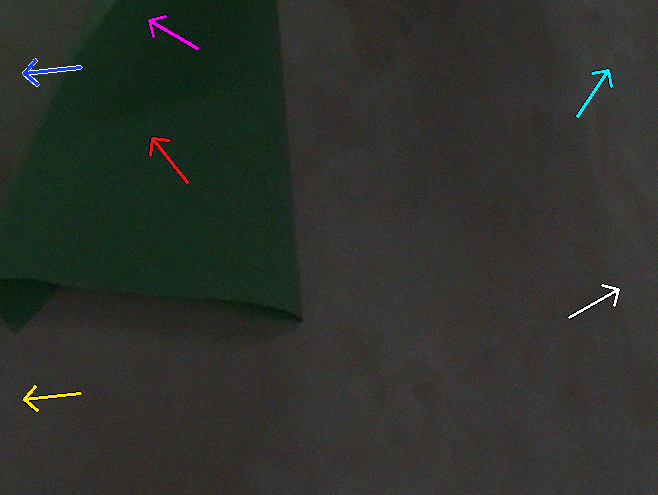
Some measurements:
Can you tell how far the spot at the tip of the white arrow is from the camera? Roughly 40.0 cm from the viewpoint.
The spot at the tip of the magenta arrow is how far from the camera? Roughly 19.8 cm.
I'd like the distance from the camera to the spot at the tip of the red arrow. The camera is 18.9 cm from the spot at the tip of the red arrow.
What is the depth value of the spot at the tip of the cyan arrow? 46.5 cm, roughly.
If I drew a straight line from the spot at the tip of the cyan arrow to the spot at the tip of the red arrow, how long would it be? 33.2 cm
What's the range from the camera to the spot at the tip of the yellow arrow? The camera is 15.4 cm from the spot at the tip of the yellow arrow.
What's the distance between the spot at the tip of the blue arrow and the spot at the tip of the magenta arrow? Best guess: 3.8 cm.
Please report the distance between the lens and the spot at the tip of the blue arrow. Somewhere near 16.9 cm.
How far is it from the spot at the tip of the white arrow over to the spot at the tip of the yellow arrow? It's about 29.9 cm.
